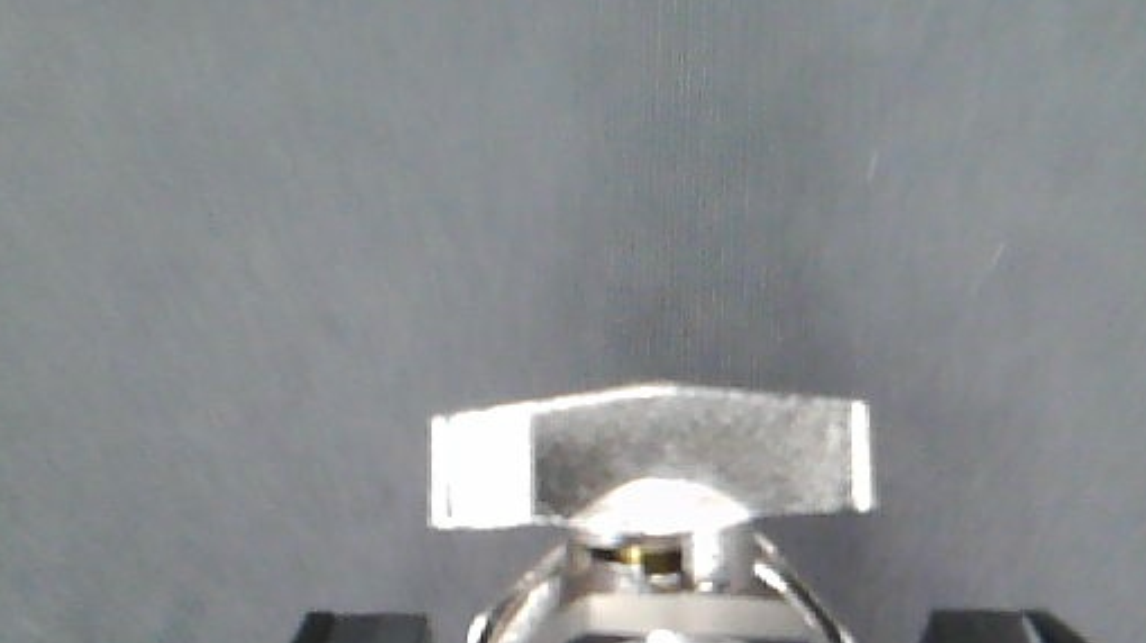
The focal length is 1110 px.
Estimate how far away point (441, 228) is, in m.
0.32
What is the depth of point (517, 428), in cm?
11.1
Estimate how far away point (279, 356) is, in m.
0.31
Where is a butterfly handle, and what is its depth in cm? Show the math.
Pixel: (652, 459)
Edge pixels: (430, 485), (870, 436)
Size in pixels = √((870 − 430)² + (485 − 436)²) = 443 px
Physical size ≈ 4.8 cm
Distance from the camera = focal length × physical size ÷ size in pixels = 1110 × 4.8 ÷ 443 = 12.0 cm
